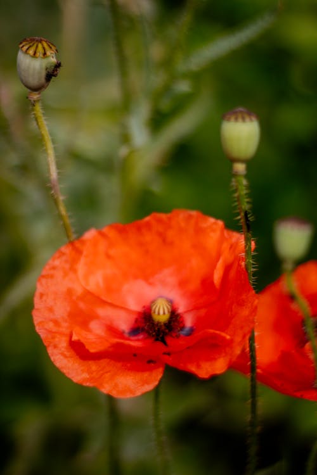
In this image, the depth of the ridged seed capsule at (37, 63) is roughly 11.5 inches.
The camera is separated from the yellow stigma disc at (37, 47) by 11.5 inches.
From the lens, the flower stem at (51, 163) is about 11.9 inches away.
Of the leaf at (226, 44) and the spot at pixel (180, 314), the one sitting further away is the leaf at (226, 44).
The distance between the lens and the spot at pixel (127, 305) is 13.9 inches.
The spot at pixel (303, 363) appears at a camera distance of 12.0 inches.
